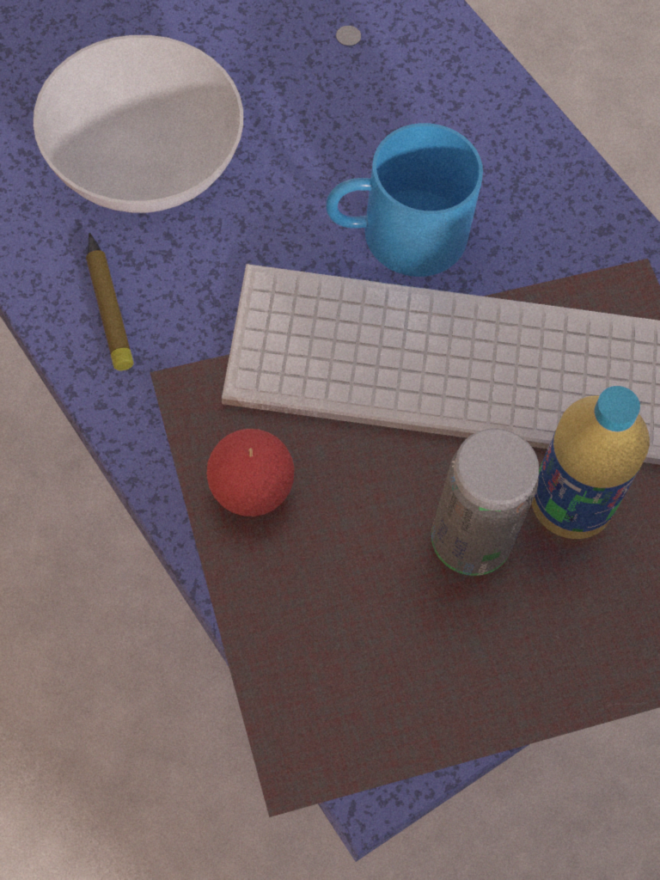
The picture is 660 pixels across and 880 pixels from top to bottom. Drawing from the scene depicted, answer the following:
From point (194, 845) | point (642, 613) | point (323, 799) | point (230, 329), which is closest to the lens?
point (323, 799)

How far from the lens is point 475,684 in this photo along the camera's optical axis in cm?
113.5

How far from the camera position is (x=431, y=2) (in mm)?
1424

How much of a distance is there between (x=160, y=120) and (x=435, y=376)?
35.3cm

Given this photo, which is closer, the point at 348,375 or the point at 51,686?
the point at 348,375

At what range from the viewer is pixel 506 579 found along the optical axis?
1.17m

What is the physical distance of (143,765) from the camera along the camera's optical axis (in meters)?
1.71

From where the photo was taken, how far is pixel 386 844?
1.68 metres

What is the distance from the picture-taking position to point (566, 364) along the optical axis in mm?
1240

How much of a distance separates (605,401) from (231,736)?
2.718 ft

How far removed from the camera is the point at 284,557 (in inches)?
46.16

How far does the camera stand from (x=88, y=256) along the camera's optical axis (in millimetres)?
1267

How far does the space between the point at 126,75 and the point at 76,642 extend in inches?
28.50

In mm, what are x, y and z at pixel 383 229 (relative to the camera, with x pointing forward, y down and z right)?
(1250, -176, 45)

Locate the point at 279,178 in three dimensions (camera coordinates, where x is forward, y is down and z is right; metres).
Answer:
(1.328, -0.232, -0.045)

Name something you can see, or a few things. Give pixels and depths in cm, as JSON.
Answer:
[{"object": "jar", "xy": [485, 501], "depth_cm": 104.7}, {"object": "keyboard", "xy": [430, 357], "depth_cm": 123.7}]

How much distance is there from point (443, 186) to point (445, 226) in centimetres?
9.6

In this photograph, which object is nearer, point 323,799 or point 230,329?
point 323,799
